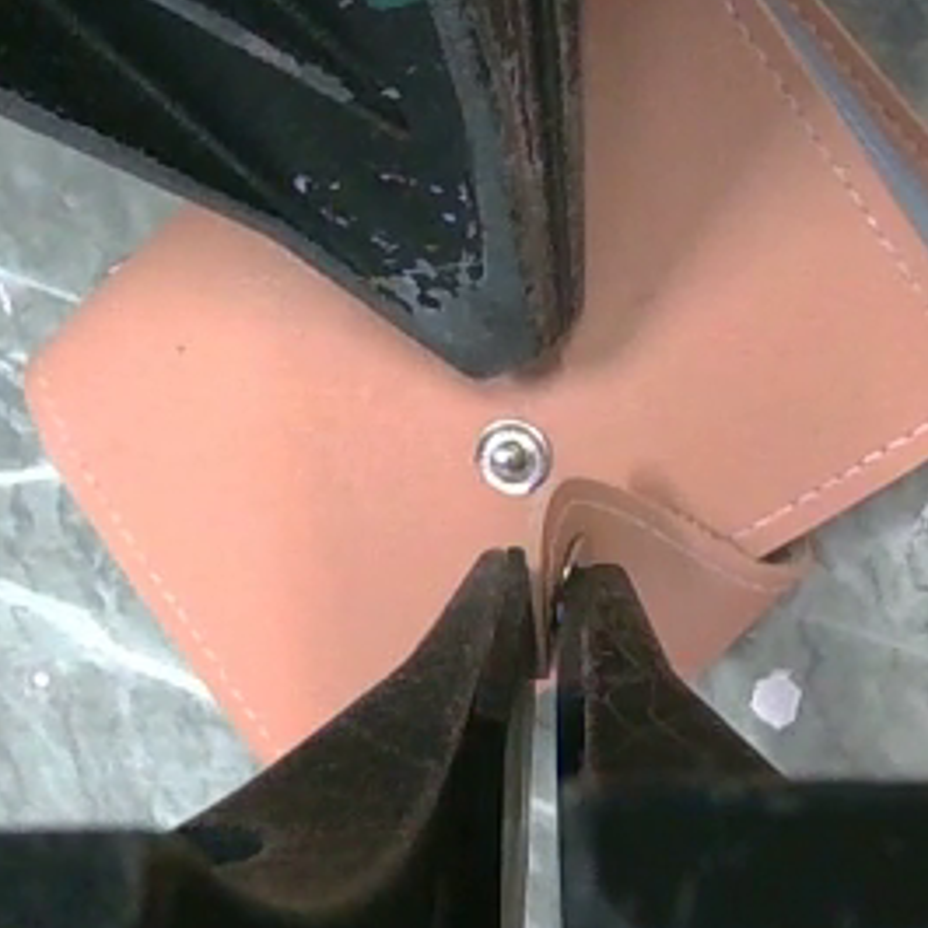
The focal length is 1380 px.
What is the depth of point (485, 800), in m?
0.083
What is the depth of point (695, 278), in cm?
15.0
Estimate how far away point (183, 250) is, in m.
0.166
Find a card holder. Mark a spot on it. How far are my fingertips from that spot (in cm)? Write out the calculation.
Where the fingertips would meet: at (582, 573), depth ≈ 14.9 cm
Card holder: at (285, 471), depth ≈ 16.5 cm
Ahead = object depth - fingertip depth = 16.5 - 14.9 = 1.6 cm
Right of the fingertips ≈ -3.6 cm
Down from the fingertips ≈ -1.0 cm
Distance = sqrt(ahead^2 + right^2 + down^2) = sqrt(1.6^2 + (-3.6)^2 + (-1.0)^2) = 4.1 cm
